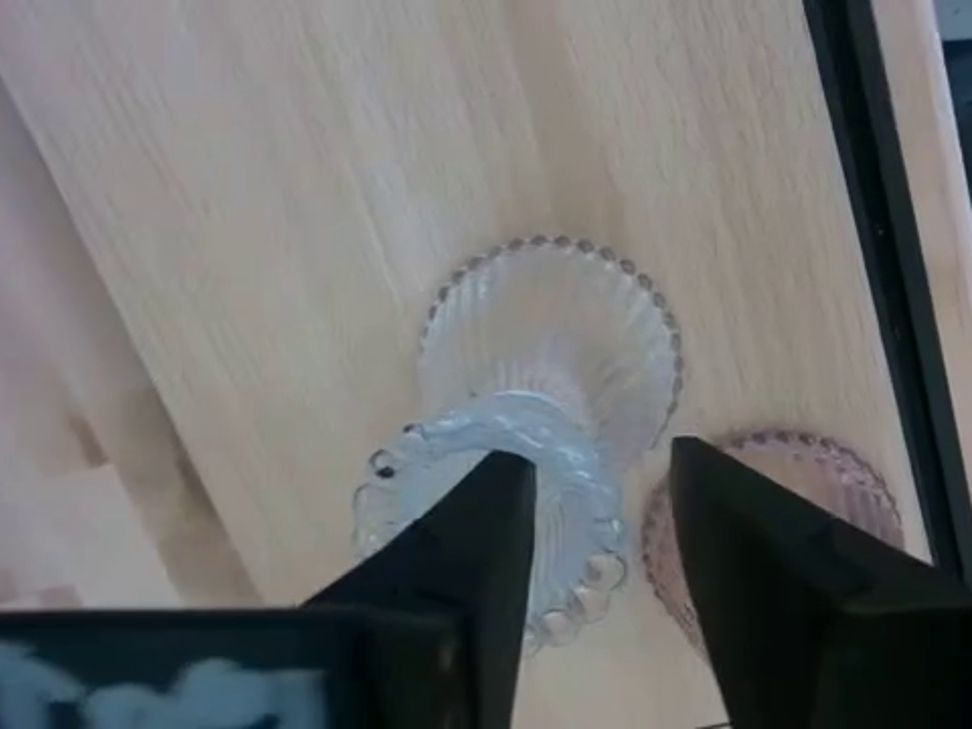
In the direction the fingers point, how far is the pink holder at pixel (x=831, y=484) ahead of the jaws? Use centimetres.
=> Measured along the approach axis, the fingertips are short of the pink holder at pixel (x=831, y=484) by 5.0 cm.
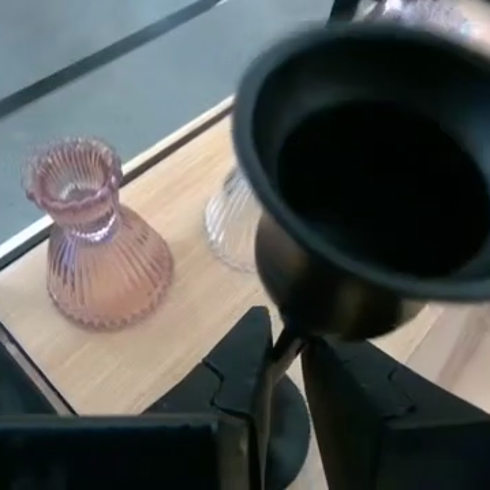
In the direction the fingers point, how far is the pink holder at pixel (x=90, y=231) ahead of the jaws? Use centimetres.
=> Measured along the approach axis, the fingertips are short of the pink holder at pixel (x=90, y=231) by 10.2 cm.
